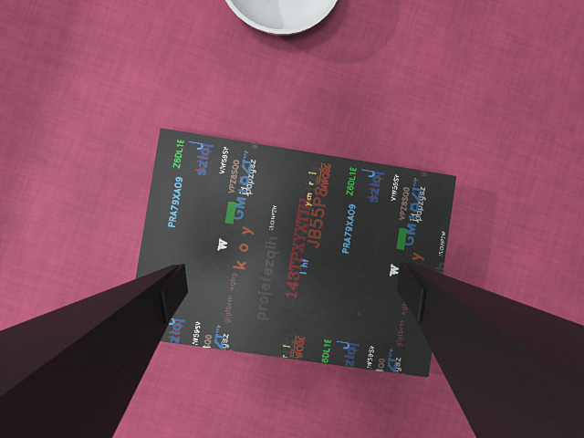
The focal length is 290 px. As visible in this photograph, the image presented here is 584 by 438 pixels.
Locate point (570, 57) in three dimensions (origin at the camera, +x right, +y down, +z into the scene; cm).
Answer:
(21.8, -12.6, 22.8)

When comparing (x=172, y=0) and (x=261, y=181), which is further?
(x=172, y=0)

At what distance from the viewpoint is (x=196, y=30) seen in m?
0.22

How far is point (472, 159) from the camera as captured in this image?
223 mm

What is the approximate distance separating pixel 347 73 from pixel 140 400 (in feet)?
0.94

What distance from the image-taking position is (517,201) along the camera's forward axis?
0.22 metres

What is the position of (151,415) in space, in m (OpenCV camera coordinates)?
(-0.102, 0.142, 0.210)

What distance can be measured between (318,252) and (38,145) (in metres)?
0.21

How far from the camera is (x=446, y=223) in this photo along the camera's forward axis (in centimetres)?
20.0

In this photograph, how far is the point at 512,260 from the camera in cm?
22.3

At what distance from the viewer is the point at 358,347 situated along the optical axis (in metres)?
0.20

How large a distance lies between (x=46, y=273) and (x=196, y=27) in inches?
8.25

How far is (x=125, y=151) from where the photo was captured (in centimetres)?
21.3

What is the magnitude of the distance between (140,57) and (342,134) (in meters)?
0.16

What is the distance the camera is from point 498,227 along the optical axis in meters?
0.22

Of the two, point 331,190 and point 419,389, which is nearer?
point 331,190

